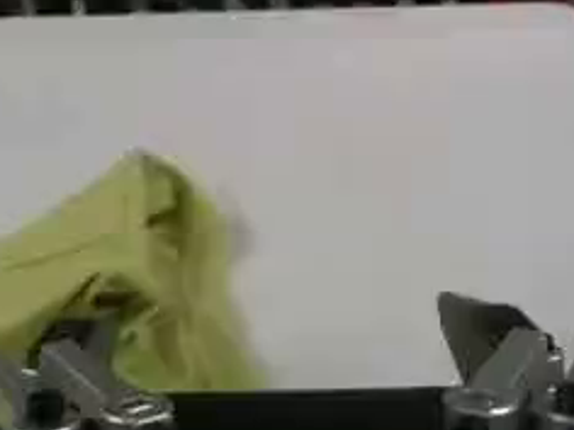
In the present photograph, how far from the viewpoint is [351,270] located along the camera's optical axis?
1.192 feet

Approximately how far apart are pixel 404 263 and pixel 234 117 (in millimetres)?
168

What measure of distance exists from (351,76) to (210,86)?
0.098 m

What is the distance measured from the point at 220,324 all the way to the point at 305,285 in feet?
0.144

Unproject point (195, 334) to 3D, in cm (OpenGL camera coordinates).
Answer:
(-3.6, -4.6, -32.1)

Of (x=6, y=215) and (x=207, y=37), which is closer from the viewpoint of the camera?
(x=6, y=215)

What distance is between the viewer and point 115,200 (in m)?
0.380

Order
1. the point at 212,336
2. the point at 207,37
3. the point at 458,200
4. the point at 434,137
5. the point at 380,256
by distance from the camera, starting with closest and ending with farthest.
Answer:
the point at 212,336 → the point at 380,256 → the point at 458,200 → the point at 434,137 → the point at 207,37

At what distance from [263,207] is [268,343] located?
10.0 centimetres

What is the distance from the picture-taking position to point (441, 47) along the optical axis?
0.598 metres

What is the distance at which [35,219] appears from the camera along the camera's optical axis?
0.385 metres

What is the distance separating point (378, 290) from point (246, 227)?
7.4cm

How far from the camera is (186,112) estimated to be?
49.4 cm

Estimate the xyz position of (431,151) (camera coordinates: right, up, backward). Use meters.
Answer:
(0.082, 0.036, -0.458)

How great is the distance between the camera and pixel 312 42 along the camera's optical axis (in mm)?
599

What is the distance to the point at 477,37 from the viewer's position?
61.6 cm

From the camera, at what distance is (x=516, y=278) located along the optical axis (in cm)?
36.1

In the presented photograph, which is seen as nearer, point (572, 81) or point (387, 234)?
point (387, 234)

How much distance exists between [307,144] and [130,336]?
7.43 inches

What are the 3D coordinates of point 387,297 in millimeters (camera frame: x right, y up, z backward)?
(42, -34, -347)

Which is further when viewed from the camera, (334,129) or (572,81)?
(572,81)

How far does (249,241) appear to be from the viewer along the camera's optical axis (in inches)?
14.94

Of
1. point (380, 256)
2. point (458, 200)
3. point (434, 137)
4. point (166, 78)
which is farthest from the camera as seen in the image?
point (166, 78)
